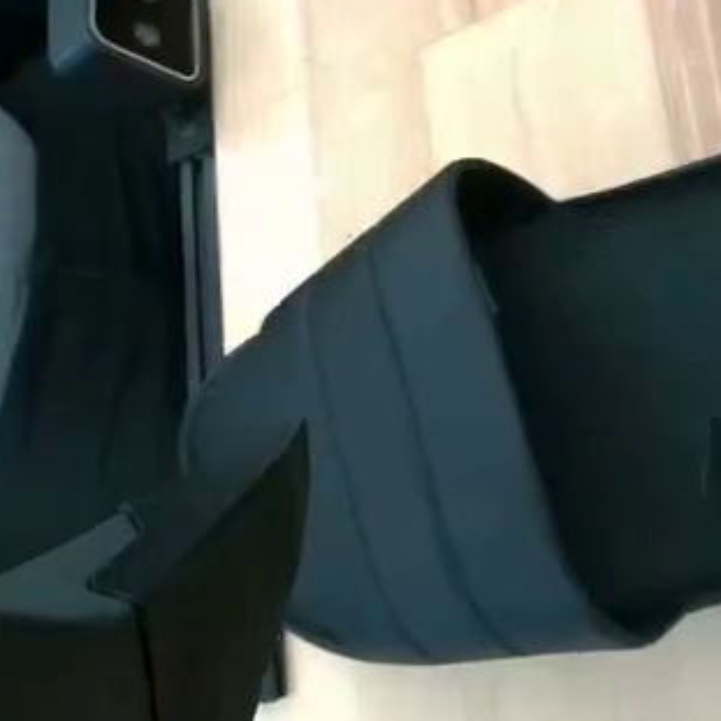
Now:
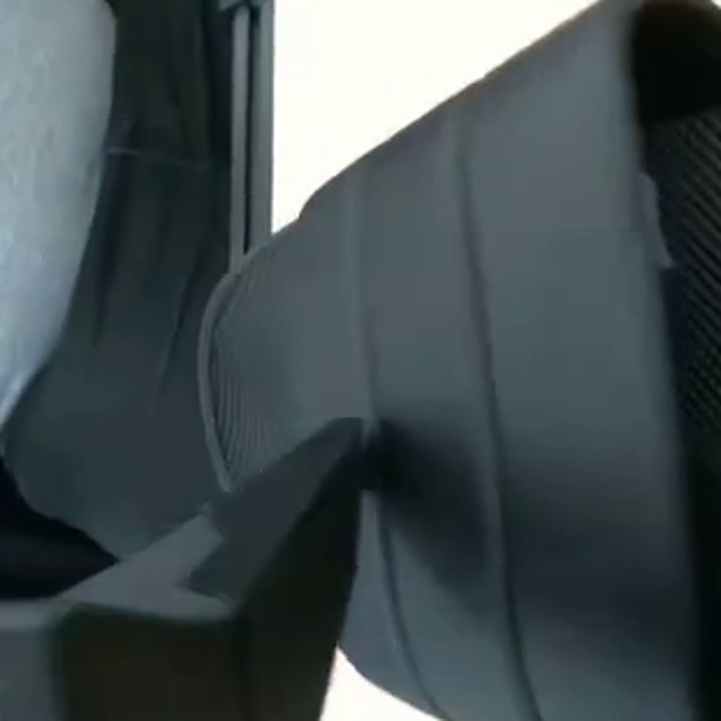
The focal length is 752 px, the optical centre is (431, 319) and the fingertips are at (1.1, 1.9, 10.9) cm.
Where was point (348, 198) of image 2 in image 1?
[307, 312]
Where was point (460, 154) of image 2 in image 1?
[372, 273]
